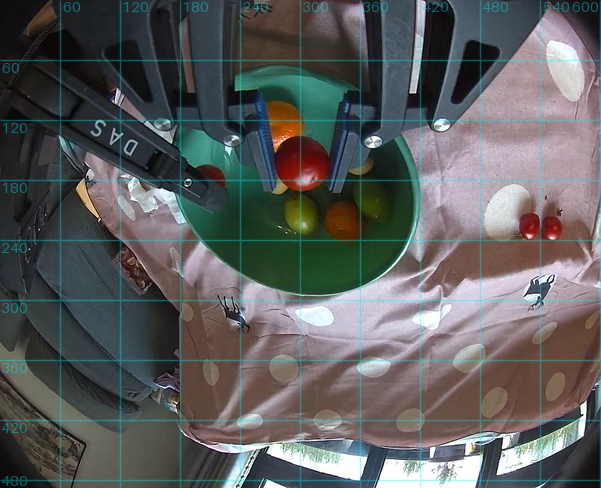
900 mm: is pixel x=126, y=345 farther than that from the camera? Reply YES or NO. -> NO
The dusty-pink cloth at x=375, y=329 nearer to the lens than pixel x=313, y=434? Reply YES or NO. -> YES
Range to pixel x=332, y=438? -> 414 mm
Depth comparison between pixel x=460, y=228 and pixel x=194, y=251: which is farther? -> pixel x=194, y=251
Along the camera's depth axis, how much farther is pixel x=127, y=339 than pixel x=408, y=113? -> 441 mm
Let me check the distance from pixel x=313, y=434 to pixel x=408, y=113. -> 636 mm
